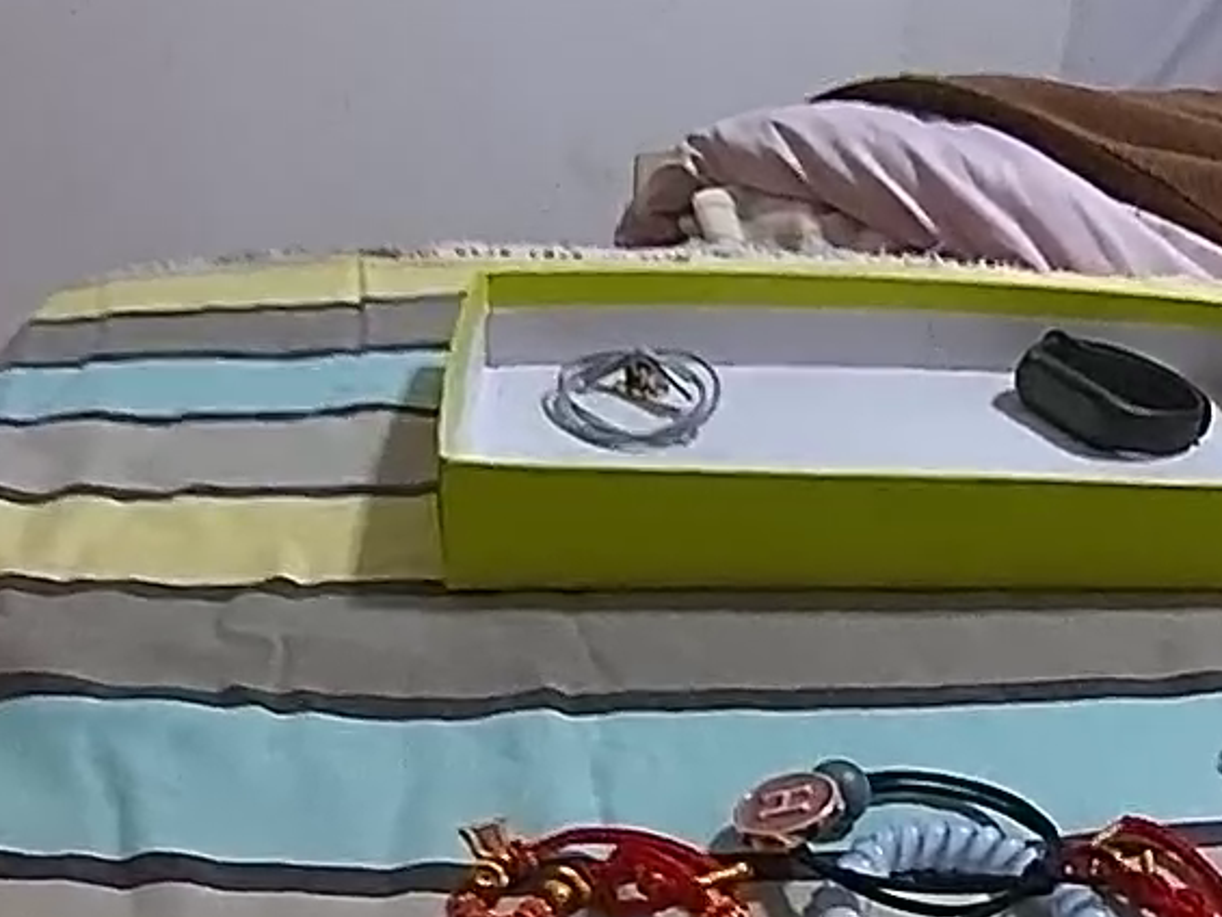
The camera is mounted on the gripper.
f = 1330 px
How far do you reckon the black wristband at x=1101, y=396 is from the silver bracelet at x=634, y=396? 14.9 cm
